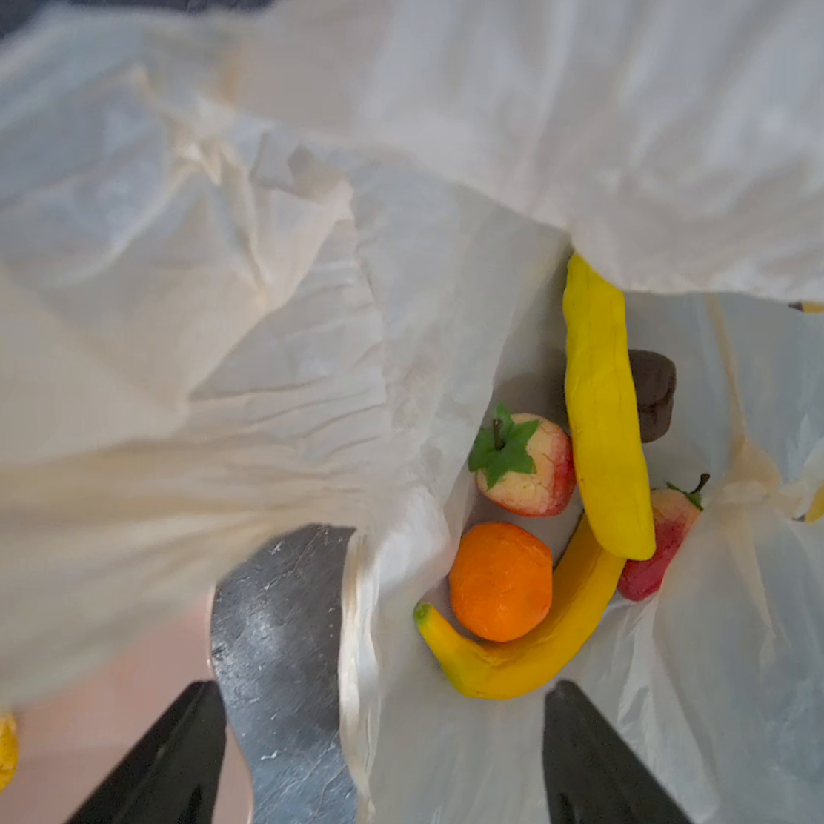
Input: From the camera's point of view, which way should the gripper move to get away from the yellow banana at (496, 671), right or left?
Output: left
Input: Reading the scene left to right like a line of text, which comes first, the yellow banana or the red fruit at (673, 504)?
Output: the yellow banana
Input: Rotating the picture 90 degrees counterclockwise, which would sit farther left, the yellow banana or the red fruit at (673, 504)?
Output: the red fruit
